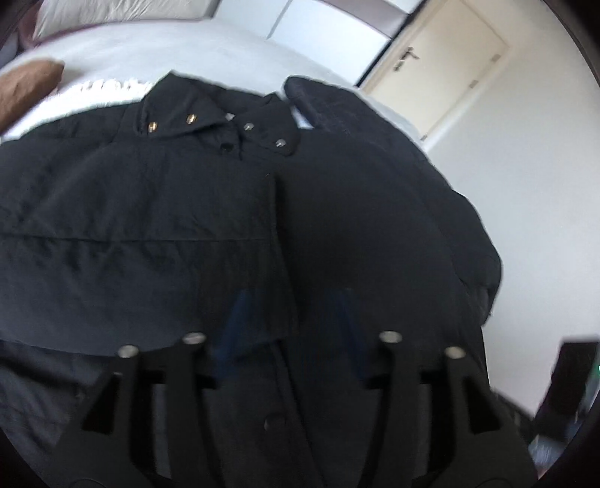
**Question:** What's the depth of the surface at (345, 67) in this frame?
**Answer:** 1482 millimeters

**Question:** Give me the range from the camera to the surface at (326, 304).
**Answer:** 236 millimeters

**Question:** For this image, is the camera closer to the surface at (197, 160) or not, when compared with the surface at (257, 290)?
**Answer:** no

**Question:** What's the distance from my viewpoint to the surface at (299, 241)?
**Answer:** 262 millimeters

**Question:** How far away does the surface at (384, 372) sit from the point where this was shot?
**Answer:** 68 millimeters

